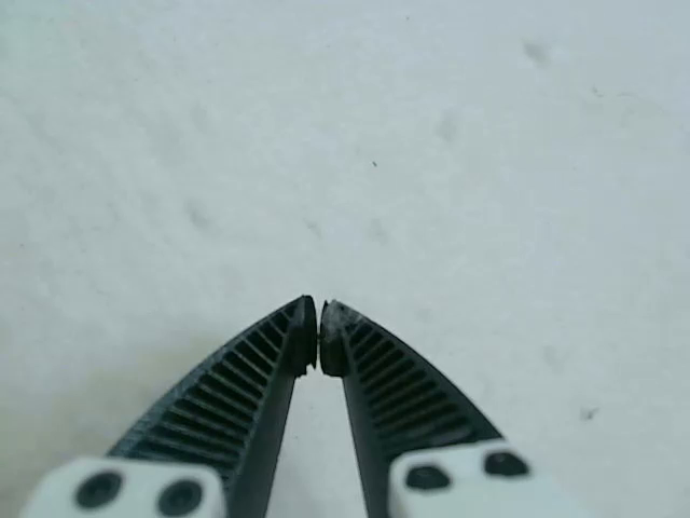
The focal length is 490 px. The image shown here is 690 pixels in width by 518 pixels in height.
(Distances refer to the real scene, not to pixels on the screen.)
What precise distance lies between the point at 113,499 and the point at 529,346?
6.23 inches

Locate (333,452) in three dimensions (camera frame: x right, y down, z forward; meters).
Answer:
(-0.002, 0.068, 0.166)

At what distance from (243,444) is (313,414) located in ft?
0.27

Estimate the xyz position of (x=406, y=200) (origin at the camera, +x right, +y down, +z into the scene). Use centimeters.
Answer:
(2.7, -2.0, 19.6)

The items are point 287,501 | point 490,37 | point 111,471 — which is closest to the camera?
point 111,471

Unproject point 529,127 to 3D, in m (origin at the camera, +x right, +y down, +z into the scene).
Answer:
(0.086, -0.055, 0.221)

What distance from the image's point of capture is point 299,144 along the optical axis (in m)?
0.19

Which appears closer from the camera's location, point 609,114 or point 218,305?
point 218,305

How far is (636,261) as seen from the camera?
212mm

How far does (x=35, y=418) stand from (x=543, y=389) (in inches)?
6.83

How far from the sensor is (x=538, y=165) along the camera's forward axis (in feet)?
0.71

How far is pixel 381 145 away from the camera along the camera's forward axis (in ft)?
0.66

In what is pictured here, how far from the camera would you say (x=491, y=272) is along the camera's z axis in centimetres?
19.5

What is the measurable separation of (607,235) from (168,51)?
0.20 metres

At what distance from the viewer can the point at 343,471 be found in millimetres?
164

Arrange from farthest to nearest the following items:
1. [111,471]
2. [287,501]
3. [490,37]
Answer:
1. [490,37]
2. [287,501]
3. [111,471]

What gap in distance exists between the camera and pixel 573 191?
0.22 metres

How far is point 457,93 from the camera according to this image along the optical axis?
21.5 cm

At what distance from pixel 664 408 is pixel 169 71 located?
235 millimetres

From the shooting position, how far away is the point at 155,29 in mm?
199

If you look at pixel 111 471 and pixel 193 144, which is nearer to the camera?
pixel 111 471

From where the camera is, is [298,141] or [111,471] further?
[298,141]

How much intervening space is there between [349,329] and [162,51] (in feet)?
0.47
